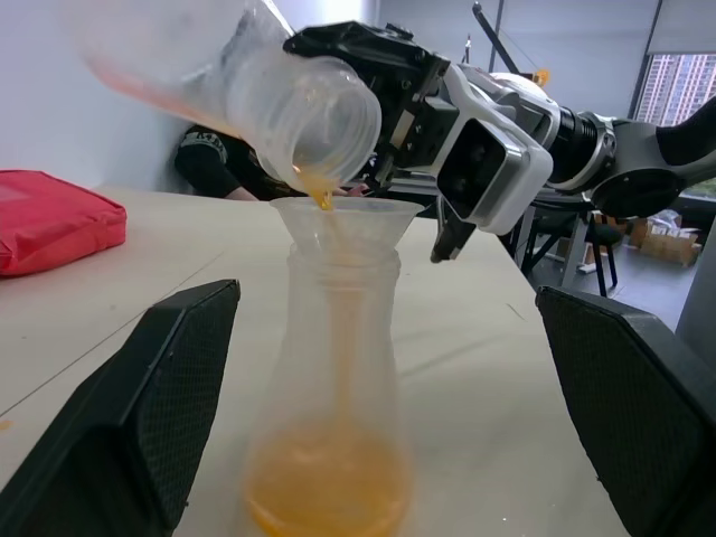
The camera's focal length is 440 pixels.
What's the camera depth reading for the surface at 499,206 (centimeters)? Answer in a sentence.

I'd say 19.5 cm.

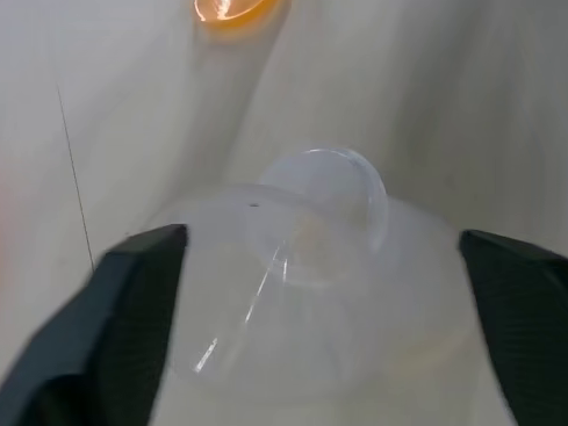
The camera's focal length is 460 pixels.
What's the camera depth reading for the surface at 288,57 (centimeters)? Answer in a sentence.

I'd say 37.7 cm.

